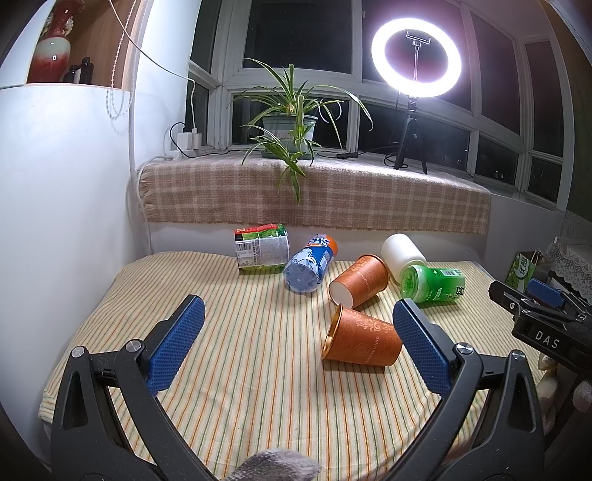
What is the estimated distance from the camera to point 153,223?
0.482 metres

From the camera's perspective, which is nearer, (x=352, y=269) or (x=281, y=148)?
(x=352, y=269)

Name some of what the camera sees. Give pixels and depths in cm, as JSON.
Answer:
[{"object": "striped desk", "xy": [222, 370], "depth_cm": 22.4}]

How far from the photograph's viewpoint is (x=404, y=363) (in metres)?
0.238

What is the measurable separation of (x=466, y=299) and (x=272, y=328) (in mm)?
380

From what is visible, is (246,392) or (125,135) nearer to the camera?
(246,392)

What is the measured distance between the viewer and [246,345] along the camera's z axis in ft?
0.877

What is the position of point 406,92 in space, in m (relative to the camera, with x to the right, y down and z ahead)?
(0.298, -0.386, 0.478)

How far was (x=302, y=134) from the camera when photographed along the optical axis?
399 millimetres

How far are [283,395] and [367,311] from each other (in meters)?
0.193

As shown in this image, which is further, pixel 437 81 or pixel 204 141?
pixel 204 141

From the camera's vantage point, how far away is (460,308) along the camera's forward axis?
32.9cm

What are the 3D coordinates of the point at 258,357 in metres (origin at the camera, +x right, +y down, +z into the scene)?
(-0.046, 0.152, 0.251)

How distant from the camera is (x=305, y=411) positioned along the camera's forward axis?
0.184 m

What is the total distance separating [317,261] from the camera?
1.191 feet

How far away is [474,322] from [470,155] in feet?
4.614

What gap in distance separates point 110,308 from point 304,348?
0.321m

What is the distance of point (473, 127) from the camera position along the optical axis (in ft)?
3.460
